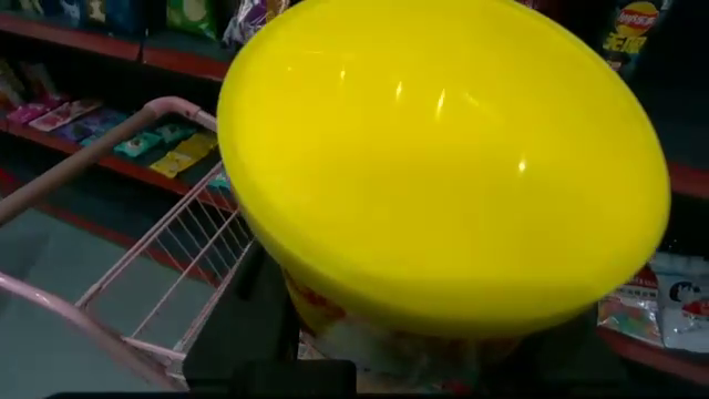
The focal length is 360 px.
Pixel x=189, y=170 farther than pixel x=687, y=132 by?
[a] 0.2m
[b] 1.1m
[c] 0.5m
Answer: c
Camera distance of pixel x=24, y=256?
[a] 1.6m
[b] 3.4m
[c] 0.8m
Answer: a
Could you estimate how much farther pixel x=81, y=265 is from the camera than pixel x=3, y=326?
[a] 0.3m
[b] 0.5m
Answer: a
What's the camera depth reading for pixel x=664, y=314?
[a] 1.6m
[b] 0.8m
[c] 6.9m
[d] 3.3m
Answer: b
